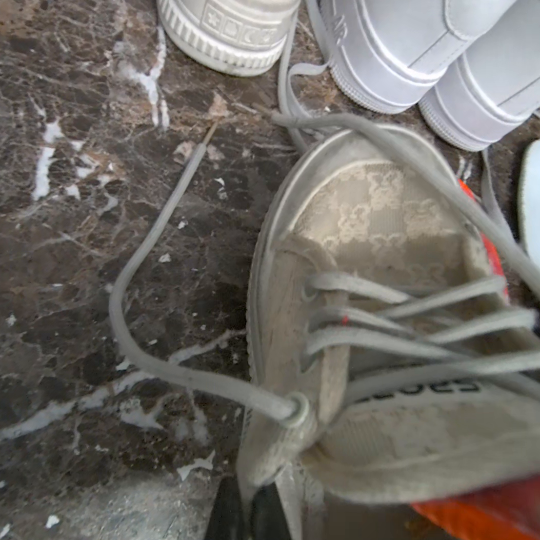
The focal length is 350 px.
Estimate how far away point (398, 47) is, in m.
0.201
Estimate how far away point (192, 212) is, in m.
0.185
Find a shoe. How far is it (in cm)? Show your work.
Pixel: (231, 31)
Edges: (169, 36), (285, 36)
Apparent span = 285 - 169 = 116 px
Real span ≈ 6.5 cm
Depth = focal length * real span / apparent span = 350 * 6.5 / 116 = 19.6 cm
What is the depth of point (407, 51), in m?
0.200
